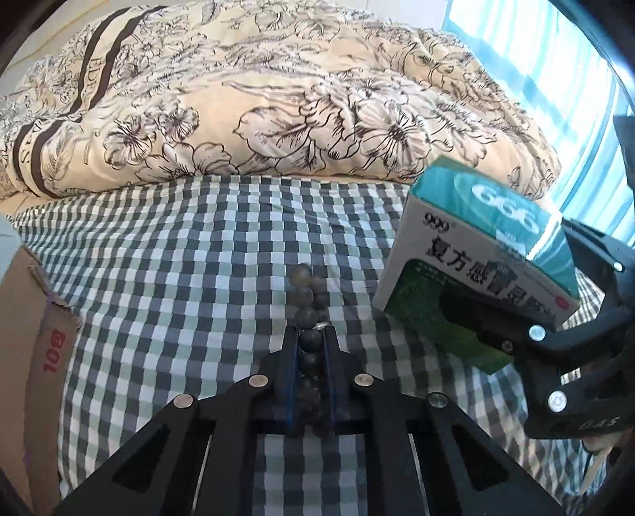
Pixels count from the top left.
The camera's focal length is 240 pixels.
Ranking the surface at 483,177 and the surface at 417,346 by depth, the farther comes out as the surface at 417,346.
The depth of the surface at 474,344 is 10 centimetres.
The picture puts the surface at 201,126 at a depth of 18 centimetres.
